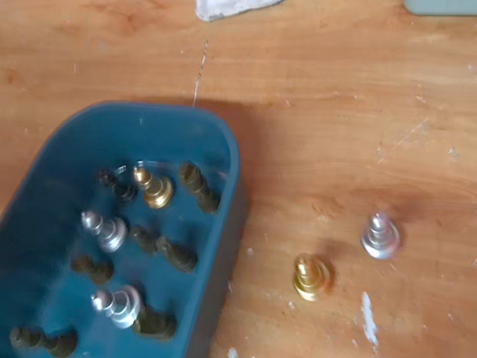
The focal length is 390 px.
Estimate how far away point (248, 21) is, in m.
0.407
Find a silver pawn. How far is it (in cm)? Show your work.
Position in the image: (109, 229)
Endpoints: (91, 210), (121, 244)
Size in the image = sqrt((121 - 91)^2 + (244 - 210)^2) = 45 px
Physical size ≈ 3.6 cm
Depth = focal length * physical size / size in the image = 390 * 3.6 / 45 = 31.2 cm
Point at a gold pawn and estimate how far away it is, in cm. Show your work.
Position in the image: (310, 270)
Endpoints: (309, 300), (314, 256)
Size in the image = sqrt((314 - 309)^2 + (300 - 256)^2) = 44 px
Physical size ≈ 2.9 cm
Depth = focal length * physical size / size in the image = 390 * 2.9 / 44 = 25.7 cm
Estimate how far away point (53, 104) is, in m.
0.425
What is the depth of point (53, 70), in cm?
45.4
